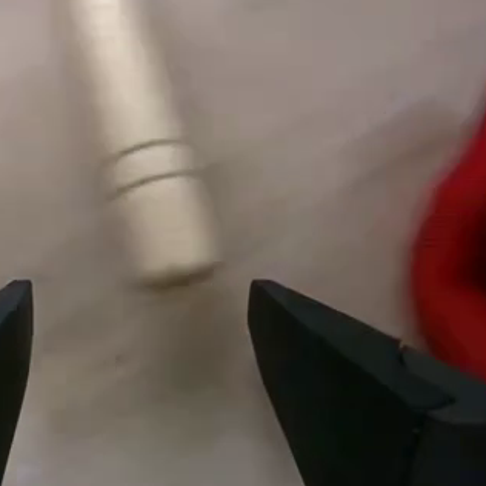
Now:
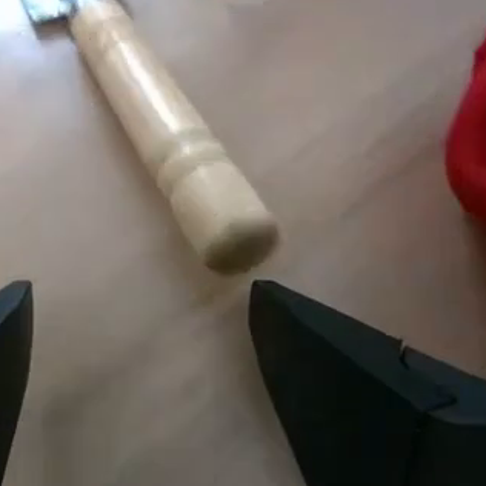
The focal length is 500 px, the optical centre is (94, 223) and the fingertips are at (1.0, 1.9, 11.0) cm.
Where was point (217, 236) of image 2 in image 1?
[155, 271]
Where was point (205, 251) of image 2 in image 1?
[143, 278]
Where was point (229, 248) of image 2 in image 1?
[167, 281]
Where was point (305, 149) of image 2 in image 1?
[297, 127]
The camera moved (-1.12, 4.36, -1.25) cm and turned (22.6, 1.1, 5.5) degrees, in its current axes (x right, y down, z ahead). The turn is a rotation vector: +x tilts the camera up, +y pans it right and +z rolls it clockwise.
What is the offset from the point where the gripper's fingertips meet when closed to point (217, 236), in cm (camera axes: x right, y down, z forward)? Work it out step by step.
Same point in image 1: (155, 271)
Lens distortion: small
Corrected for the turn = (155, 271) rotated by (-22.6, -1.1, -5.5) degrees = (167, 482)
Shift in y = 482 - 236 = 246 px
Pixels from centre = 482 - 223 = 259 px
Depth = (focal length * move down - pixels from centre * move ahead) / shift = (500 * 4.36 - 259 * (-1.25)) / 246 = (2180 - (-323.75)) / 246 = 2503.75 / 246 = 10.2 cm
Right of the camera = (x - centre x) * depth / focal length = (217 - 94) * 10.2 / 500 = 2.5 cm
Down from the camera = (y - centre y) * depth / focal length = (236 - 223) * 10.2 / 500 = 0.3 cm
Offset = (right, down, depth) - fingertips = (2.5, 0.3, 10.2) - (1.0, 1.9, 11.0) = (1.5, -1.6, -0.8) cm
Between the fingers? maybe
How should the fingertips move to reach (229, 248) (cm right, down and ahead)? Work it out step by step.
Same point in image 1: (167, 281)
Lens distortion: small
Corrected for the turn = (167, 281) rotated by (-22.6, -1.1, -5.5) degrees = (183, 493)
Shift in y = 493 - 248 = 245 px
Pixels from centre = 493 - 223 = 270 px
Depth = (focal length * move down - pixels from centre * move ahead) / shift = (500 * 4.36 - 270 * (-1.25)) / 245 = (2180 - (-337.5)) / 245 = 2517.5 / 245 = 10.3 cm
Right of the camera = (x - centre x) * depth / focal length = (229 - 94) * 10.3 / 500 = 2.8 cm
Down from the camera = (y - centre y) * depth / focal length = (248 - 223) * 10.3 / 500 = 0.5 cm
Offset = (right, down, depth) - fingertips = (2.8, 0.5, 10.3) - (1.0, 1.9, 11.0) = (1.8, -1.4, -0.7) cm
Between the fingers? maybe
